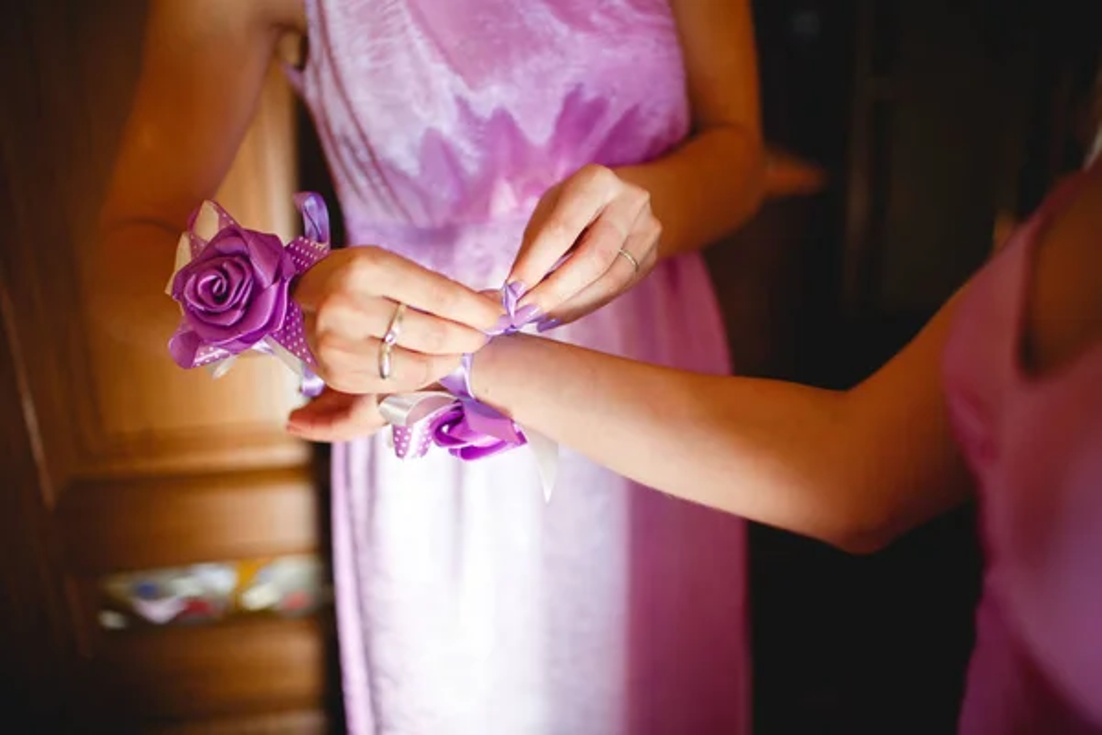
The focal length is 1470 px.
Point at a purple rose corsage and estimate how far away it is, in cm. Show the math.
Pixel: (245, 289)
Opposite edges: (210, 368), (300, 193)
Size in pixels = √((300 − 210)² + (368 − 193)²) = 197 px
Physical size ≈ 11.0 cm
Depth = focal length × physical size / size in pixels = 1470 × 11.0 / 197 = 82.1 cm
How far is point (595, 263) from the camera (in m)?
0.834
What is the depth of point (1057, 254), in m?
0.647
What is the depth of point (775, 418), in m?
0.798
